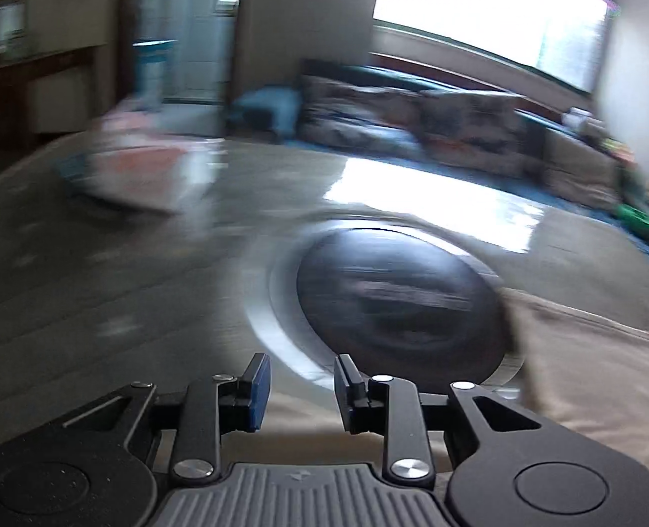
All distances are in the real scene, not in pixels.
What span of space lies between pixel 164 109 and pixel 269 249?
338.0cm

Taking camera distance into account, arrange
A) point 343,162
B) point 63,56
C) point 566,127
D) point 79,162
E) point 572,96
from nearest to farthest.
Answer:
point 79,162, point 343,162, point 63,56, point 566,127, point 572,96

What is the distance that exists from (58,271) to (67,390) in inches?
5.36

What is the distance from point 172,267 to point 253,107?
3.817 feet

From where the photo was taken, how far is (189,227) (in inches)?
14.52

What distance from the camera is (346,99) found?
176.5 cm

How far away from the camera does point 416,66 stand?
214.5cm

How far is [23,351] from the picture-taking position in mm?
203

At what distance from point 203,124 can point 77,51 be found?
1.235m

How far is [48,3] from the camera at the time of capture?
1462mm

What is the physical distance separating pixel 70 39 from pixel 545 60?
3546 millimetres

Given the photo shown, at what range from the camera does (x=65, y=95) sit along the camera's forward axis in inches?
70.11

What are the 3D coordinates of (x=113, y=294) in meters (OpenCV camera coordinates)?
(-0.174, 0.025, 0.272)

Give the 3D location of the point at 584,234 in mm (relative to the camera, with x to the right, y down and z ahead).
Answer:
(489, -57, 572)

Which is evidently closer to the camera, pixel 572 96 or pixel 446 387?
pixel 446 387

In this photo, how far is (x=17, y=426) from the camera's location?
15.8 cm

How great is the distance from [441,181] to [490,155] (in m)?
1.528

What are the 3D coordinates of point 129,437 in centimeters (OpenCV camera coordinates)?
(-4.1, 3.7, 6.4)

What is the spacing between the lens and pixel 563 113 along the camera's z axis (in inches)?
96.04

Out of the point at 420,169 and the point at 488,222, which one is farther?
the point at 420,169

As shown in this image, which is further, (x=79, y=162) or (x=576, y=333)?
(x=79, y=162)

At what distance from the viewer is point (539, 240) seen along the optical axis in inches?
19.45

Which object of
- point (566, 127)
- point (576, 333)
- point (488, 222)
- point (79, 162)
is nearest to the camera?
point (576, 333)
